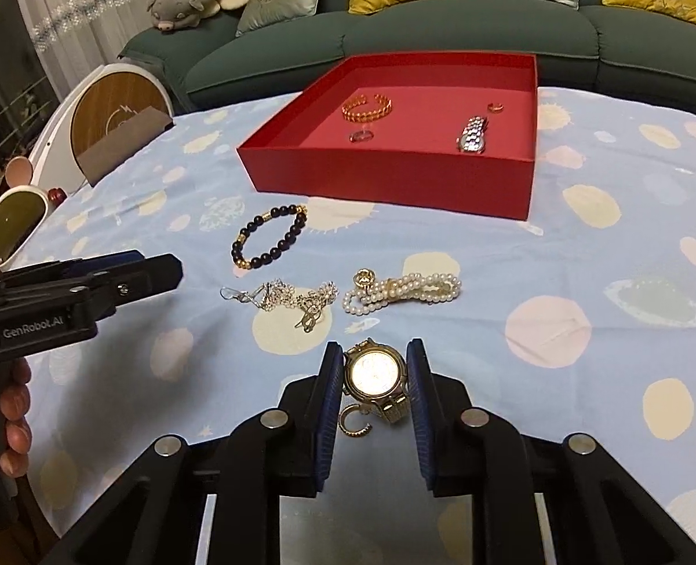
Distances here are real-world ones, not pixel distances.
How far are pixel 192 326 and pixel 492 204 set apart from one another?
0.733ft

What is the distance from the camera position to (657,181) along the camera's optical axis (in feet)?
0.666

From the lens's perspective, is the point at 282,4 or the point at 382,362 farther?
the point at 282,4

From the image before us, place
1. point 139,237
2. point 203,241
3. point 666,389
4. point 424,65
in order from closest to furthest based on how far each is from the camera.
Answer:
point 666,389 → point 203,241 → point 139,237 → point 424,65

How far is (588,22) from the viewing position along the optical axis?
581mm

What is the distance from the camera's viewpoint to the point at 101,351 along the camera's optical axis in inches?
9.66

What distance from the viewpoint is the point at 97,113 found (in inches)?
35.83

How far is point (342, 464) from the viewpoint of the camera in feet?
0.508

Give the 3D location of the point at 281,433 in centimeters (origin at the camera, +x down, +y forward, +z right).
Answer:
(3.5, 7.7, -1.6)

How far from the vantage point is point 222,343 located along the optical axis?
220 mm

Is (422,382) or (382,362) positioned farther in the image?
(382,362)

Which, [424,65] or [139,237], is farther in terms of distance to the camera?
[424,65]

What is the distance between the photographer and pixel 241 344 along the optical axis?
21.6 centimetres

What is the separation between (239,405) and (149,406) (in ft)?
0.238

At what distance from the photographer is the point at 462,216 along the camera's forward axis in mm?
236

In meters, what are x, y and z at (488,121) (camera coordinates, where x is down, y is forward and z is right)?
(-0.160, 0.310, 0.139)

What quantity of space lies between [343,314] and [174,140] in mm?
485

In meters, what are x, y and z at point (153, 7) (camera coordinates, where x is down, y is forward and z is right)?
(-1.065, 0.943, -0.808)

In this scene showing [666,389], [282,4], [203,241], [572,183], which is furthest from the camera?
[282,4]

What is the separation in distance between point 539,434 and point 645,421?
0.058 metres

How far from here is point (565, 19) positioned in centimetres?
60.4

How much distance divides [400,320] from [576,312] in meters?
0.100

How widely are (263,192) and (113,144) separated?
504 millimetres
